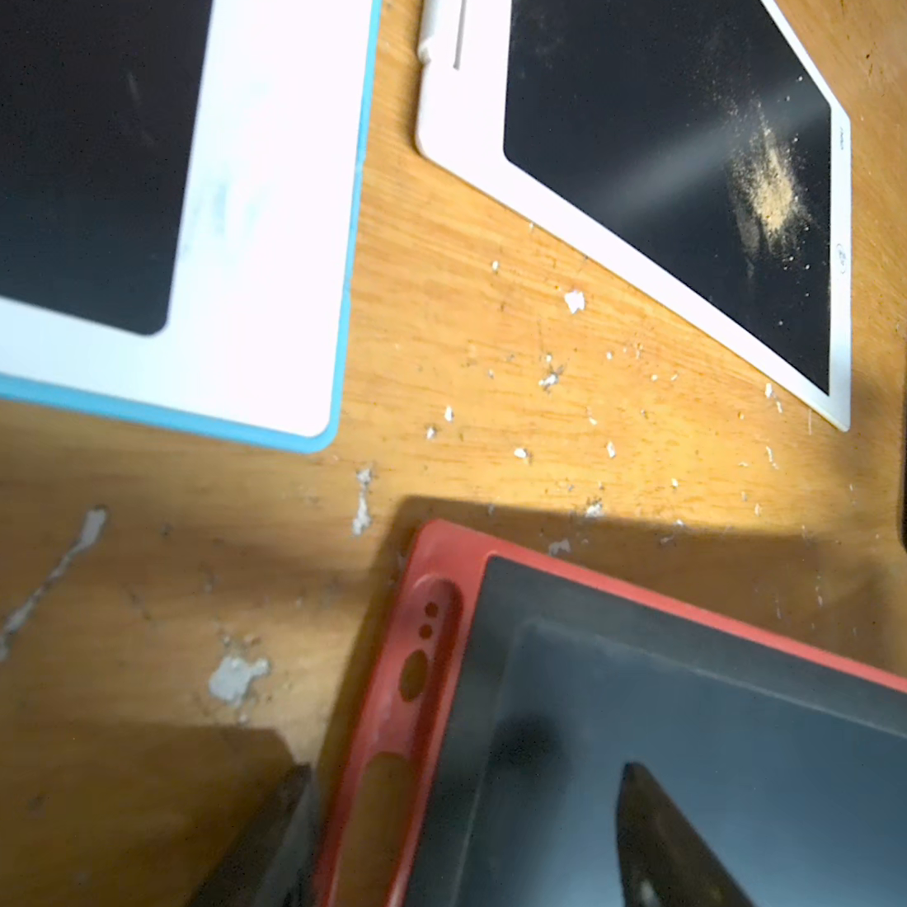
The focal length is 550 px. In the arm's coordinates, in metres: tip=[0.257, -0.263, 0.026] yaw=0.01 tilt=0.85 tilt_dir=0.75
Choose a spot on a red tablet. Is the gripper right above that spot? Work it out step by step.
Red tablet: at (799, 791)
Going straight down, the gripper lands at: (423, 772)
Error right in the picture ≈ 0.087 m
Error up in the picture ≈ -0.018 m
Picture right, in the arm's axes = (cos(yaw), sin(yaw)) = (cos(0.01), sin(0.01)) = (1.000, 0.010)
Picture up, in the arm's axes = (-sin(yaw), cos(yaw)) = (-0.010, 1.000)
Move = error right × picture right + error up × picture up = 0.087 × (1.000, 0.010) + (-0.018) × (-0.010, 1.000) = (0.087, -0.017) m
Goal = tip + move = (0.257, -0.263) + (0.087, -0.017) = (0.344, -0.280) m
Length of the move = √(0.087² + (-0.017)²) = 0.089 m
Lined up (within 0.02 m)? 0.089 ≥ 0.02, so no
